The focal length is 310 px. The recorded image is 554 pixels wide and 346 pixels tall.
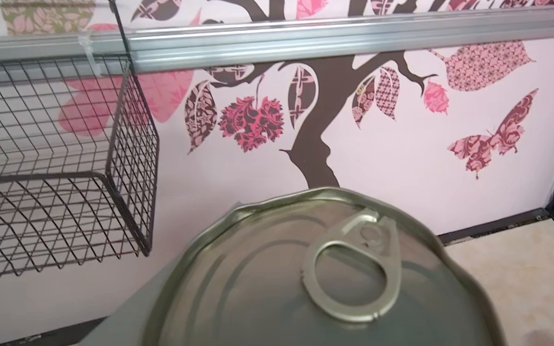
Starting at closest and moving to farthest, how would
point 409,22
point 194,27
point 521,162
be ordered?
point 194,27 → point 409,22 → point 521,162

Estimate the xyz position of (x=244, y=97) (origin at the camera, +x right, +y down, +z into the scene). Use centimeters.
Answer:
(-3.8, -8.7, 40.2)

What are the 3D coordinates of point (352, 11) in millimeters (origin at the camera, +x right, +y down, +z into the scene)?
(89, -172, 361)

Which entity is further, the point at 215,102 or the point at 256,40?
the point at 215,102

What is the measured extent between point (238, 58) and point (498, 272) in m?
0.615

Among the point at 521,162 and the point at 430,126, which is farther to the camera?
the point at 521,162

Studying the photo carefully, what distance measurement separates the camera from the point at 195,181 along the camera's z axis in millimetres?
461

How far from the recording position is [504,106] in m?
0.513

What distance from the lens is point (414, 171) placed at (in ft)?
1.833

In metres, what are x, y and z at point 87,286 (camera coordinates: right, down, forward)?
(-0.292, 0.168, 0.524)

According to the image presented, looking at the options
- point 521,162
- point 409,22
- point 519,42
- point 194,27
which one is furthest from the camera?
point 521,162

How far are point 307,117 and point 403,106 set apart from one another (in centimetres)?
15.5

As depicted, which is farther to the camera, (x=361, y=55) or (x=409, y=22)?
(x=361, y=55)

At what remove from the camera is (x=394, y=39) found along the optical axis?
0.351 metres

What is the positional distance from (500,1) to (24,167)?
23.94 inches

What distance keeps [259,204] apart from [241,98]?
33.2 centimetres

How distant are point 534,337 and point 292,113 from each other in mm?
543

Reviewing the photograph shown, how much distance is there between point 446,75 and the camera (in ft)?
1.467

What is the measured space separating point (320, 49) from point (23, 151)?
0.338 m

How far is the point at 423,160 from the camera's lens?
0.546 meters

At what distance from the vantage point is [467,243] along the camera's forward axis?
2.059 ft

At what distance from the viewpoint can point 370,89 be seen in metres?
0.434

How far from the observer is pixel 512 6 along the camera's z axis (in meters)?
0.395
